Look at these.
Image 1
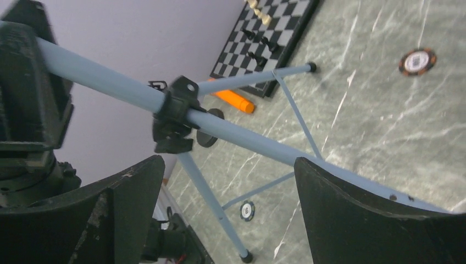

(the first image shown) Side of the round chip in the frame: right.
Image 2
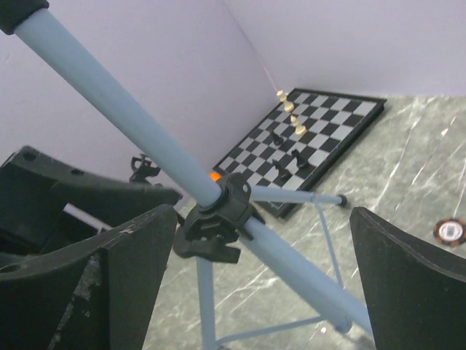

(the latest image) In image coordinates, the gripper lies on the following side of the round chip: left.
